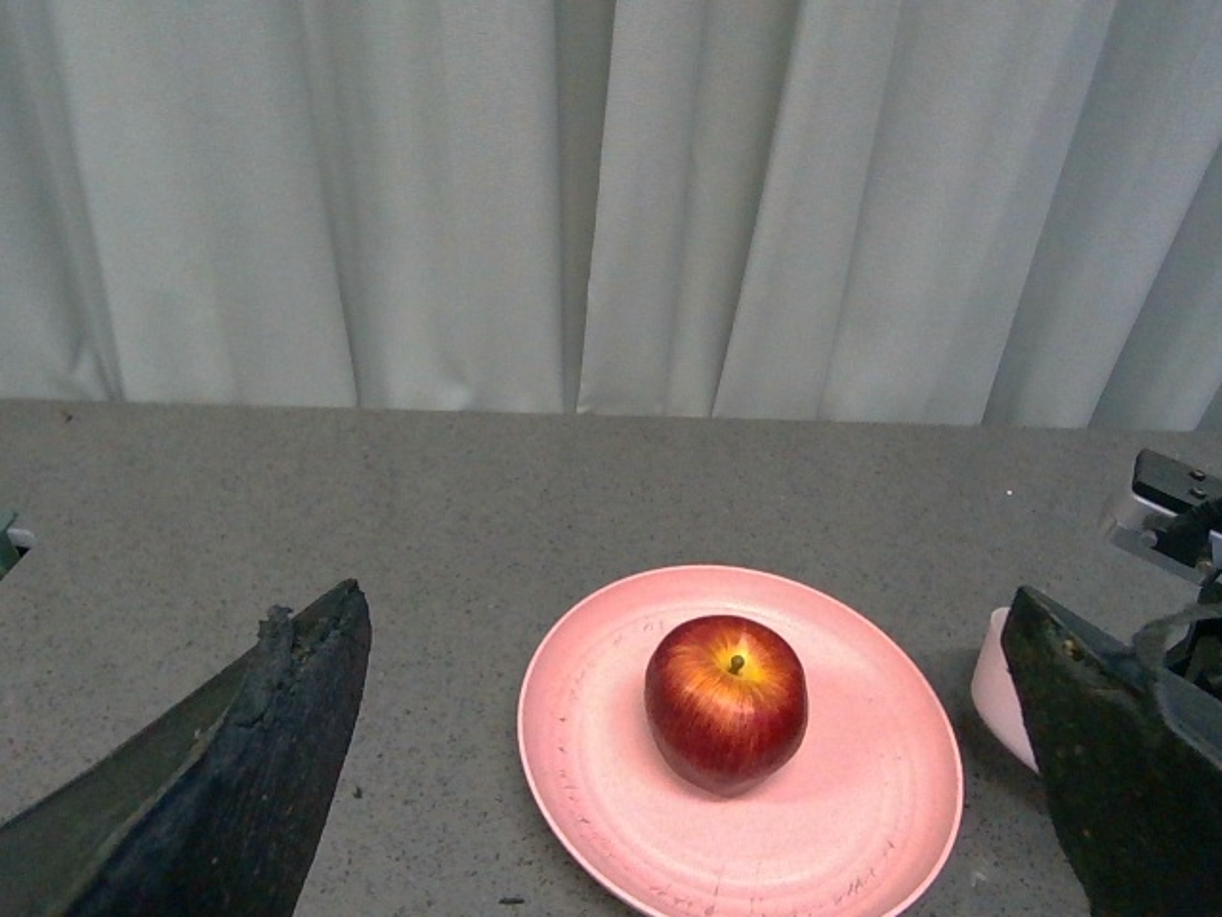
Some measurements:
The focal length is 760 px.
The apple — how wide is it in reality? Round it.

0.08 m

Depth to the apple, please. Round it.

0.35 m

